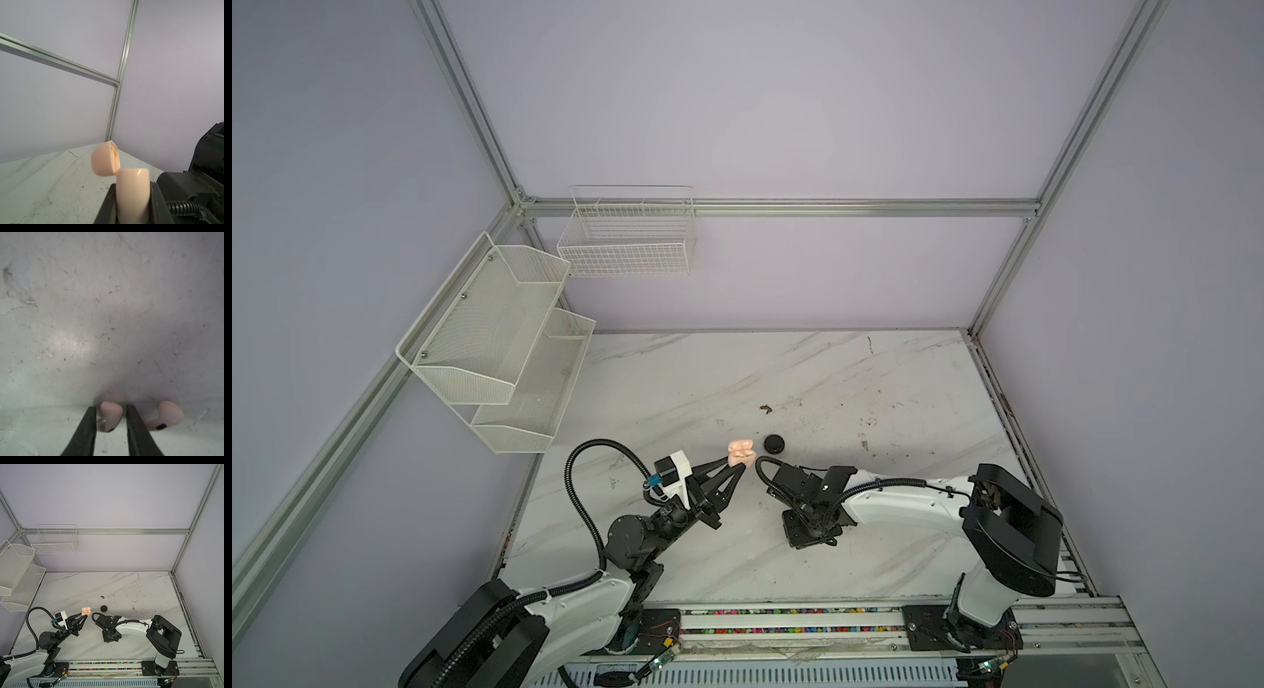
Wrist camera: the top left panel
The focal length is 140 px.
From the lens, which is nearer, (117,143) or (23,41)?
(23,41)

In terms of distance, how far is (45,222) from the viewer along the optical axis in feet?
1.16

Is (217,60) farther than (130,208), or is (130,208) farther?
(217,60)

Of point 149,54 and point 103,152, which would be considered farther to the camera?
point 149,54

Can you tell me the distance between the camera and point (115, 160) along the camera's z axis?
0.305ft

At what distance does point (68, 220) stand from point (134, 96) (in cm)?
67.9

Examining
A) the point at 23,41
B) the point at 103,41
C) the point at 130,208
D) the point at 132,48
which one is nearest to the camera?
the point at 130,208

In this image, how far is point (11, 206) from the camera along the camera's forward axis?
386 millimetres

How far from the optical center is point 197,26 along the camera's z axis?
66.5 cm

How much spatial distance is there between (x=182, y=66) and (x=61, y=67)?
0.60m

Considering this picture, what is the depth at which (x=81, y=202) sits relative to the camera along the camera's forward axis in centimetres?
42.7

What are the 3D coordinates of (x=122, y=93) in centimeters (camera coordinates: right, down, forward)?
(7.6, -11.7, 95.4)

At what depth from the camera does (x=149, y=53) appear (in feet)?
2.73

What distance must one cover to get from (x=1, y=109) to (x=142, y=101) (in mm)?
645

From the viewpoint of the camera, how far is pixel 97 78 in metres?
0.82

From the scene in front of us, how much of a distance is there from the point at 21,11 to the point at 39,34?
74 mm

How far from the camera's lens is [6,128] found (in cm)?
56.7

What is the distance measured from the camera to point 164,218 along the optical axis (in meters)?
0.06

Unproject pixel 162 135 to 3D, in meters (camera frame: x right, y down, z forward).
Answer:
(0.296, 0.124, 0.771)

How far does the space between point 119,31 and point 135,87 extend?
0.33 metres

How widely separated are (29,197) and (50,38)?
51.7 centimetres

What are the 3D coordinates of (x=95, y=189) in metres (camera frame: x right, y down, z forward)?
(-0.051, 0.244, 0.488)

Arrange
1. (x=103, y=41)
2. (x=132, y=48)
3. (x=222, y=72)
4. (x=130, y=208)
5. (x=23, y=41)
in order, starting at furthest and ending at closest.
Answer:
(x=132, y=48)
(x=103, y=41)
(x=222, y=72)
(x=23, y=41)
(x=130, y=208)
